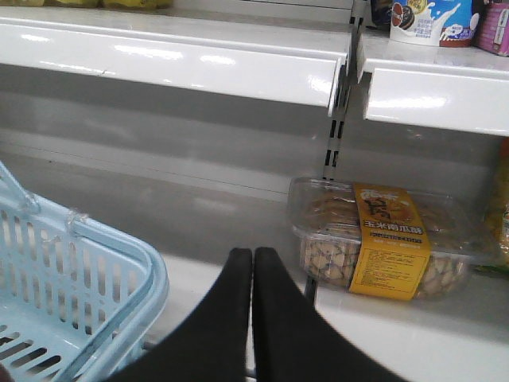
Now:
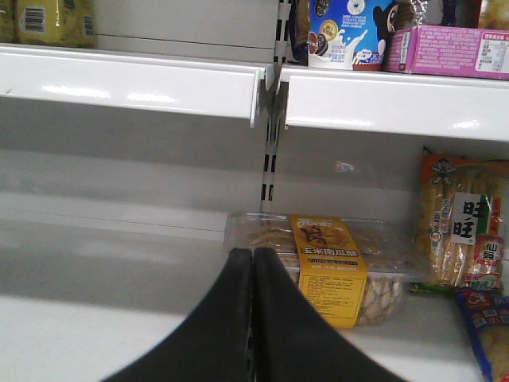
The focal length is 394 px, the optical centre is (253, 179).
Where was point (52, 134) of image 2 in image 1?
[130, 92]
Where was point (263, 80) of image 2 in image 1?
[344, 66]
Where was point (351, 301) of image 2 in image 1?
[411, 276]
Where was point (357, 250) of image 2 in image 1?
[422, 227]
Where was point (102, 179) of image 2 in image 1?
[174, 136]
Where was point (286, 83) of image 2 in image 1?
[369, 73]
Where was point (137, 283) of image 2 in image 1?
[204, 237]
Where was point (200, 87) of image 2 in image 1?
[280, 74]
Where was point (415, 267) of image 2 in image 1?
[482, 250]
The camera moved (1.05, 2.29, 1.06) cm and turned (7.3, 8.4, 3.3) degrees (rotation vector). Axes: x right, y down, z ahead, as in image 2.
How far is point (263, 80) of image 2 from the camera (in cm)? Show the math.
Same point in image 1: (344, 66)
Lens distortion: small
Corrected for the turn = (344, 66) rotated by (-7.3, -8.4, -3.3) degrees = (278, 117)
Shift in y = 117 - 80 = 37 px
Pixels from centre = 117 - 179 = -62 px
Depth = (focal length * move down - pixels from centre * move ahead) / shift = (394 * 2.29 - (-62) * 1.06) / 37 = (902.26 - (-65.72)) / 37 = 967.98 / 37 = 26.2 cm
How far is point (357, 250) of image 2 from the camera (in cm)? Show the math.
Same point in image 1: (422, 227)
Lens distortion: small
Corrected for the turn = (422, 227) rotated by (-7.3, -8.4, -3.3) degrees = (364, 267)
Shift in y = 267 - 250 = 17 px
Pixels from centre = 267 - 179 = 88 px
Depth = (focal length * move down - pixels from centre * move ahead) / shift = (394 * 2.29 - 88 * 1.06) / 17 = (902.26 - 93.28) / 17 = 808.98 / 17 = 47.6 cm
